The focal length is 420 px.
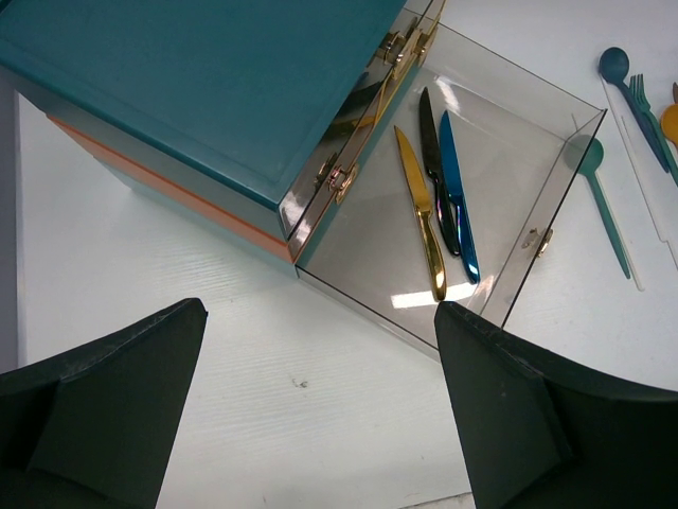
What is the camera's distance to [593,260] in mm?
476

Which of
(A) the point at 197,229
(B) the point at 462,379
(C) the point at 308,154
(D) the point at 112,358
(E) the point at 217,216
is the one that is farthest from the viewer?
(A) the point at 197,229

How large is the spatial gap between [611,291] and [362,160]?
0.323 meters

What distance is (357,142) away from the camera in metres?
0.373

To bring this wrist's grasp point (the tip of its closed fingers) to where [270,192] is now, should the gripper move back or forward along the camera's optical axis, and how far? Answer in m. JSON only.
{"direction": "forward", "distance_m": 0.085}

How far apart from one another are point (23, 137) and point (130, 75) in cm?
35.8

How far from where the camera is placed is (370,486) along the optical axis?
16.36 inches

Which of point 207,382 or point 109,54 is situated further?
point 207,382

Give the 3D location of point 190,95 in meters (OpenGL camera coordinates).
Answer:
(-0.087, 0.099, -0.247)

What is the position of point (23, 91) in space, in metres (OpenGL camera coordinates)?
(-0.216, 0.118, -0.284)

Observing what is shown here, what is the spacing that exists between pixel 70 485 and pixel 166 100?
0.736ft

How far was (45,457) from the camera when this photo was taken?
69mm

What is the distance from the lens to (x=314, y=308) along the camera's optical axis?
17.98 inches

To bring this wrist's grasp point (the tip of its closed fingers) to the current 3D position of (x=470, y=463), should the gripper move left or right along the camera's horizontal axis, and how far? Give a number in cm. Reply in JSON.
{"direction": "right", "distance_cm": 4.3}

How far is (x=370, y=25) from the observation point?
26.3cm

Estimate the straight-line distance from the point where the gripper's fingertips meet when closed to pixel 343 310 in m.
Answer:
0.309

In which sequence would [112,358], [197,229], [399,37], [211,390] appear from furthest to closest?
[197,229]
[211,390]
[399,37]
[112,358]

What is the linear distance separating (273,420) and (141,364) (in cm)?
35.5

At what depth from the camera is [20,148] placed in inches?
19.42

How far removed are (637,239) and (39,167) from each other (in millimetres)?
714

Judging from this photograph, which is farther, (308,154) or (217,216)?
(217,216)

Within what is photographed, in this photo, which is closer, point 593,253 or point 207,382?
point 207,382

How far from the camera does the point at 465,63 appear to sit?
505 mm

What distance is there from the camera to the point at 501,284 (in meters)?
0.467

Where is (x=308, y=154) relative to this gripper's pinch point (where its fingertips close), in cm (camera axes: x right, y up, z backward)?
(-1.0, 7.9, -9.1)

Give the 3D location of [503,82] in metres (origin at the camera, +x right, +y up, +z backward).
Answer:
(0.204, 0.217, -0.497)

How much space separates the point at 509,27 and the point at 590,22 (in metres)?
0.113
